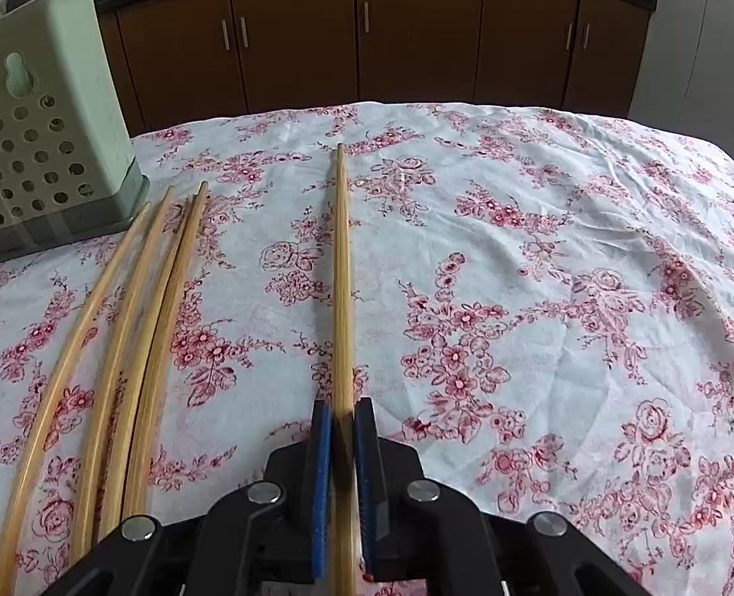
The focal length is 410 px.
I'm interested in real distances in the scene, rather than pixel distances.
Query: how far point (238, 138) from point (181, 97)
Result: Around 115.3cm, point to point.
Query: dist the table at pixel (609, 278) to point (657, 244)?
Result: Close to 5.4cm.
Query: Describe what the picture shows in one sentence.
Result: A black gripper is at a wooden stick on a table covered with a red-and-white floral cloth, with more sticks and a pale green perforated container to the left and brown cabinets behind.
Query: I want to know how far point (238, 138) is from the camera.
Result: It's roughly 27.0cm from the lens.
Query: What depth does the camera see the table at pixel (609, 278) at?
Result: 17.8cm from the camera.
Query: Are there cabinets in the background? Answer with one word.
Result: Yes
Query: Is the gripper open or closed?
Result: Closed around a stick
